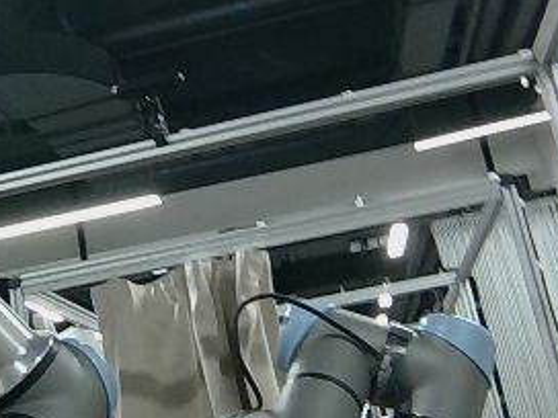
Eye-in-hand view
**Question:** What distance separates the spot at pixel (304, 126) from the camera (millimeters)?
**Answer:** I'd say 1612 mm.

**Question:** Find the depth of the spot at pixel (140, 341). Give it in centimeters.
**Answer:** 215.4 cm from the camera.

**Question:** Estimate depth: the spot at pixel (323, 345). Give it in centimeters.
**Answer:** About 95.7 cm from the camera.

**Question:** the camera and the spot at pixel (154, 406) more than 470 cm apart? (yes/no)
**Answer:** No

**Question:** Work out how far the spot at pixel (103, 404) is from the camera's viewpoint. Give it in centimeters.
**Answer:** Close to 112.8 cm.

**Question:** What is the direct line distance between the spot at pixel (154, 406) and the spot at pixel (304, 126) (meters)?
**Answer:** Close to 0.831 m.

